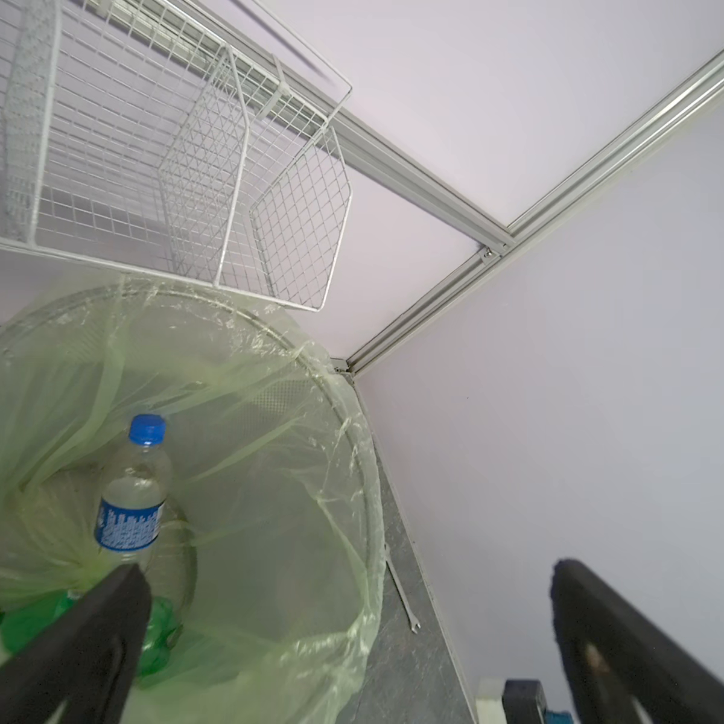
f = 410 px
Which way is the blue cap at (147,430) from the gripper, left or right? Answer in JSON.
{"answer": "left"}

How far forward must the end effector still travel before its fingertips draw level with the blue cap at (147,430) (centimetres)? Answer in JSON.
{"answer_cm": 20.0}

